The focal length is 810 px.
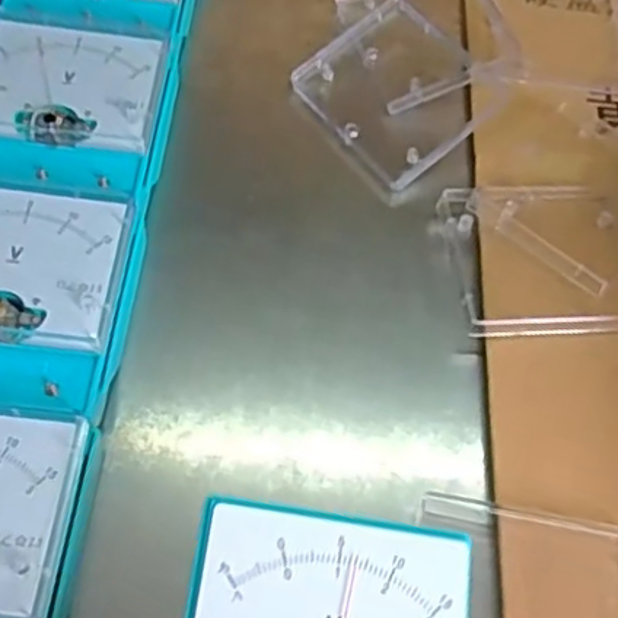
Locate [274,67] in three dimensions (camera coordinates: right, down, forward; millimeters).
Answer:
(-21, -145, 493)

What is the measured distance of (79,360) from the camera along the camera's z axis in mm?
352

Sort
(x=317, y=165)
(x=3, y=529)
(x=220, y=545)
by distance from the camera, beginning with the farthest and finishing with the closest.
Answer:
(x=317, y=165) → (x=3, y=529) → (x=220, y=545)

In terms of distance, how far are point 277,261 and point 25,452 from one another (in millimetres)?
167

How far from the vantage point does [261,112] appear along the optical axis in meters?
0.48

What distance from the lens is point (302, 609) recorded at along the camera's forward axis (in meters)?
0.27

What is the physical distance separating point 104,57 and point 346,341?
20.4 centimetres

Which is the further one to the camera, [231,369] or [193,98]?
[193,98]

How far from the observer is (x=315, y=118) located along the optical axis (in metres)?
0.48

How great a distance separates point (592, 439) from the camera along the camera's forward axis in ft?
1.22

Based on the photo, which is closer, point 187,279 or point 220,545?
point 220,545

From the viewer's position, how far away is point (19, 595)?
0.29 m

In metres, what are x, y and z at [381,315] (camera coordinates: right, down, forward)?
(0.037, 0.003, 0.417)

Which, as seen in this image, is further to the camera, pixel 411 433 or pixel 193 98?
pixel 193 98

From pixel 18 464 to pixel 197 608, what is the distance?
0.10 metres

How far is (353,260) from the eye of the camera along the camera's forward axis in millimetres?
436

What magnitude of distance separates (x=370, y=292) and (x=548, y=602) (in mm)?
173

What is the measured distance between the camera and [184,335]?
39.7 centimetres

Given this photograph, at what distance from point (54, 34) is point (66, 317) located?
0.590 ft

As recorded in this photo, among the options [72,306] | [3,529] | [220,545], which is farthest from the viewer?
[72,306]

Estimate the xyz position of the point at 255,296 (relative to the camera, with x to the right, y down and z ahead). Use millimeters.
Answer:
(-27, -6, 417)

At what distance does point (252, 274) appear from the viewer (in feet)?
1.39

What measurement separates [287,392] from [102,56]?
0.21 meters
